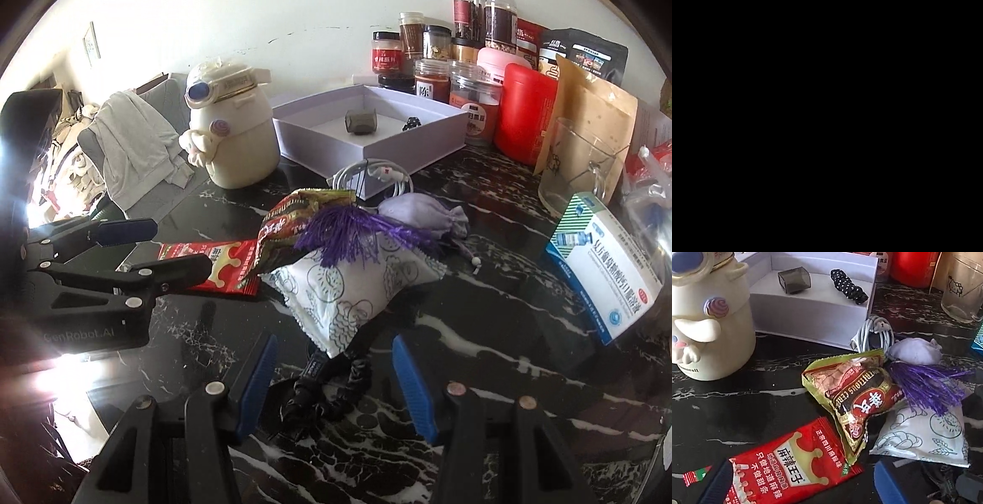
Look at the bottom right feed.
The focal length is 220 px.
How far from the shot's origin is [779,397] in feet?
0.794

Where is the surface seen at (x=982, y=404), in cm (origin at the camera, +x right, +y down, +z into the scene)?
(22.1, 3.1, 25.9)

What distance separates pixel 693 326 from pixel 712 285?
0.040 m

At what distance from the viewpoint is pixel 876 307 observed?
1.290 feet

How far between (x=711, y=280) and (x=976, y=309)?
18.11 inches

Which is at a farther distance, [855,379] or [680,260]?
[855,379]

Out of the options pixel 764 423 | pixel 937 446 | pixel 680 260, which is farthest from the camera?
pixel 764 423

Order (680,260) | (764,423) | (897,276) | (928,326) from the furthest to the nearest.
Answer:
(897,276) > (928,326) > (764,423) > (680,260)

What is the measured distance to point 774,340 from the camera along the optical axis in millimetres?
309

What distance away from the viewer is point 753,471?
0.172 metres

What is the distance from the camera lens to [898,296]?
1.451ft

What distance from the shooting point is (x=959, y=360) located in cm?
31.6

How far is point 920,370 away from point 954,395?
0.146 feet

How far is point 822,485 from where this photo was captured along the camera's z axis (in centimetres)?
17.1

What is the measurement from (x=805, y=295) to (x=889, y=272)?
0.748 ft

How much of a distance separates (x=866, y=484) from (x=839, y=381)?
0.100 meters

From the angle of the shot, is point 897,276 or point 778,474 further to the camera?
point 897,276

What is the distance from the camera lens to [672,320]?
15.9 centimetres

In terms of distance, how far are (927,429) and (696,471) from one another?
8.31 inches

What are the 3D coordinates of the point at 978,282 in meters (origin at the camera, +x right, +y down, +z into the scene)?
(0.288, -0.184, 0.323)

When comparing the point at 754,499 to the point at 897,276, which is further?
the point at 897,276

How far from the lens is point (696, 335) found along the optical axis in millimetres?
163

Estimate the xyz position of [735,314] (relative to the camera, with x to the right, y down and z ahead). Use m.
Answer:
(-0.089, -0.065, 0.202)
